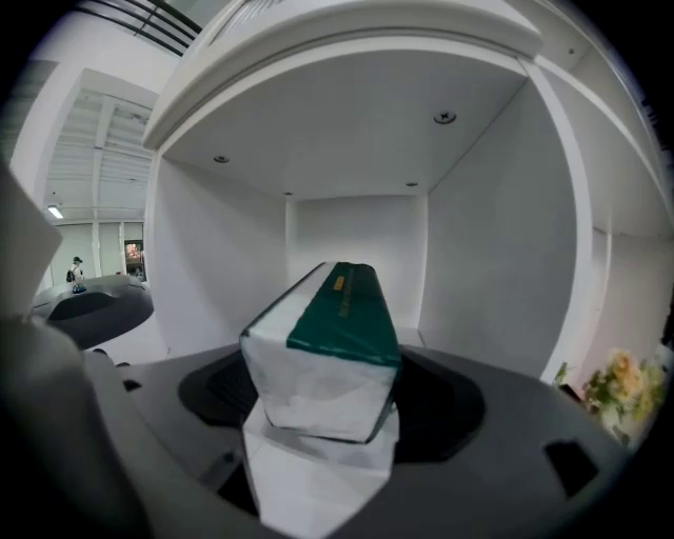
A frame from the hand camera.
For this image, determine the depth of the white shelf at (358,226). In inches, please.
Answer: 11.0 in
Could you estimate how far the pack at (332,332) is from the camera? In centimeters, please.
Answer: 6.7 cm
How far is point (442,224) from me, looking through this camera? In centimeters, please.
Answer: 16.9 cm
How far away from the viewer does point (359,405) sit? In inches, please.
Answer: 2.5 in
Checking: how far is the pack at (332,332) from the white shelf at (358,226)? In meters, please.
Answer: 0.242 m
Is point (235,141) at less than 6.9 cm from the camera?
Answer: no
